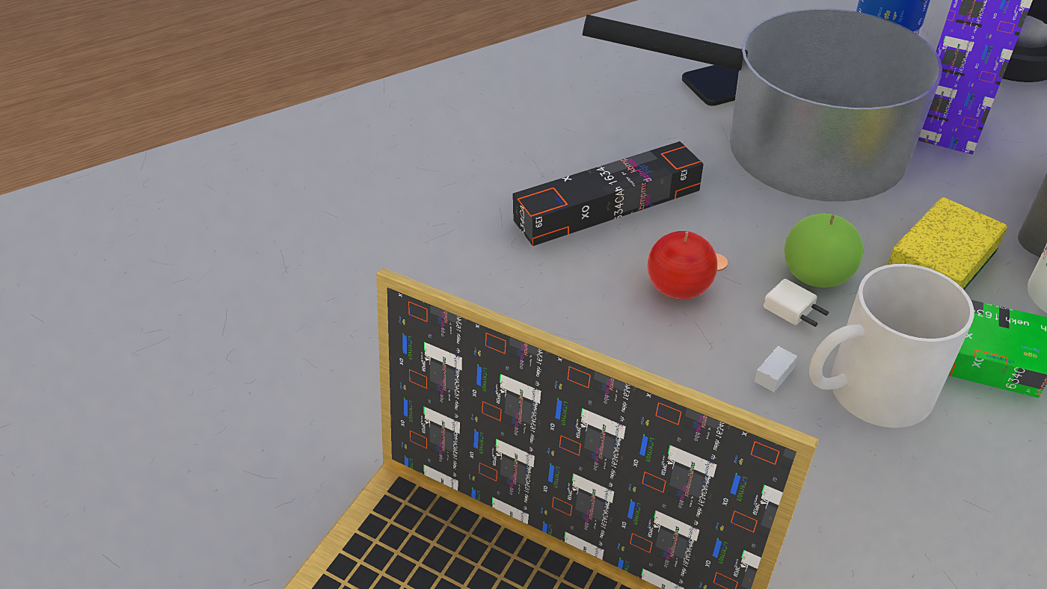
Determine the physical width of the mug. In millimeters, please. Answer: 88 millimetres
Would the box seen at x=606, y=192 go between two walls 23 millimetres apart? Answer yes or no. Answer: no
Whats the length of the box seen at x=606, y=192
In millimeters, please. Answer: 205 millimetres
